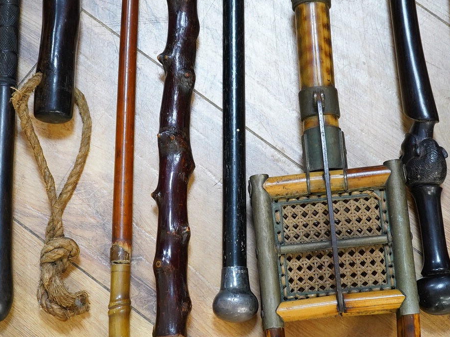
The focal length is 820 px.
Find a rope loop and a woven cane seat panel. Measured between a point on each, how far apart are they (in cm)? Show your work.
Rope loop: at (56, 202), depth ≈ 62.4 cm
Woven cane seat panel: at (321, 261), depth ≈ 58.3 cm
Gap across the image ≈ 20.4 cm
Depth gap = 62.4 - 58.3 = 4.1 cm
Total distance = sqrt(gap across the image^2 + depth gap^2) = sqrt(20.4^2 + 4.1^2) = 20.8 cm
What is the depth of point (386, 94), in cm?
65.5
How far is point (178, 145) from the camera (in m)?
0.614
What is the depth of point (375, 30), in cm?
66.4
